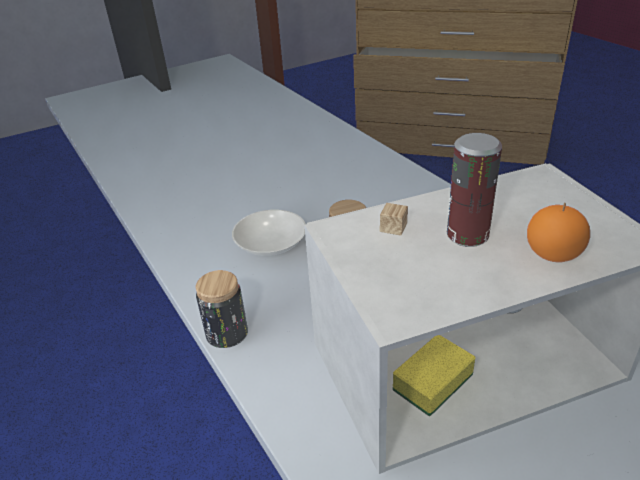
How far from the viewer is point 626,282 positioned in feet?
2.53

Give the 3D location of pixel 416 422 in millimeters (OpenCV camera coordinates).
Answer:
(130, 245, 773)

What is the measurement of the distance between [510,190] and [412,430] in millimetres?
361

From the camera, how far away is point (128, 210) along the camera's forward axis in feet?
4.16

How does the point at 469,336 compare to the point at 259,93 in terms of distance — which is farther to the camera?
the point at 259,93

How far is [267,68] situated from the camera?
2.55 metres

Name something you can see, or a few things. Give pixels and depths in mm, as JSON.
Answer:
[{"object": "cube", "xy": [393, 219], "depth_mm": 734}, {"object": "bowl", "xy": [269, 232], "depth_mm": 1162}]

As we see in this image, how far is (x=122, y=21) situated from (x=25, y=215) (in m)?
0.98

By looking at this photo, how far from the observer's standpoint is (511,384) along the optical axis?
81.5 cm

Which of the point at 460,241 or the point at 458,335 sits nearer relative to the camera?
the point at 460,241

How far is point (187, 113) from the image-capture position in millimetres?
1685

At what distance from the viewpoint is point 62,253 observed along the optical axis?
2.19 metres

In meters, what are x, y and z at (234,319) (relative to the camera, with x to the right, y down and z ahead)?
(-0.131, 0.122, 0.883)

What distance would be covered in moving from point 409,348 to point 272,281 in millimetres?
291

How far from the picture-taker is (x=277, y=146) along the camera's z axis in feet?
4.85

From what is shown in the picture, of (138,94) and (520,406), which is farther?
(138,94)

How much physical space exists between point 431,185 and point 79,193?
1.83m

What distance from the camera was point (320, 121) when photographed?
1588 millimetres
